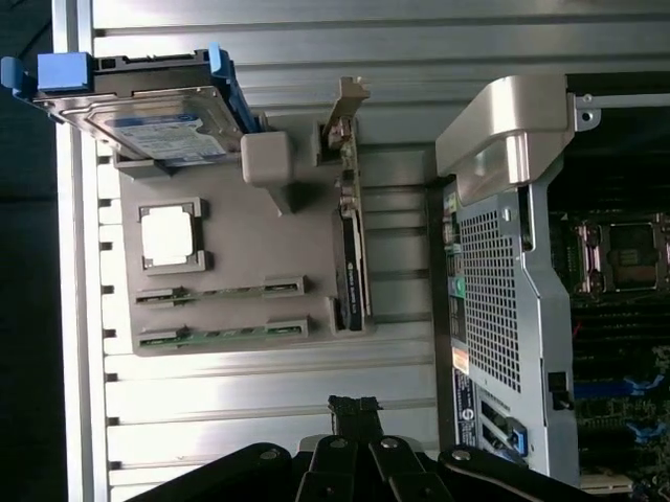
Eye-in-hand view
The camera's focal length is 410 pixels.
Prompt: How much farther into the scene does the spot at (23, 256) lie than the spot at (261, 265)?
A. 52 cm B. 33 cm C. 21 cm D. 82 cm
Response: D.

Prompt: Determine the distance from the grey moulded holder at pixel (251, 246) to the spot at (23, 256).
A. 171 cm B. 117 cm
Response: B.

Prompt: Is the spot at (557, 298) farther from the camera than the grey moulded holder at pixel (251, 246)?
A. Yes B. No
Response: B.

Prompt: Estimate how far from the lens the spot at (29, 294) is.
A. 118 cm B. 170 cm
Response: A.

Prompt: Which is nearest the camera out of the spot at (405, 238) and the spot at (521, 151)?
A. the spot at (521, 151) B. the spot at (405, 238)
Response: A.

Prompt: How far into the scene is the spot at (489, 349), counting from the camera?
A. 11 cm B. 45 cm C. 18 cm D. 28 cm
Response: D.

Prompt: What's the straight distance from the spot at (489, 349) over to the spot at (557, 298)?
A. 34 cm B. 71 cm C. 17 cm D. 8 cm
Response: D.

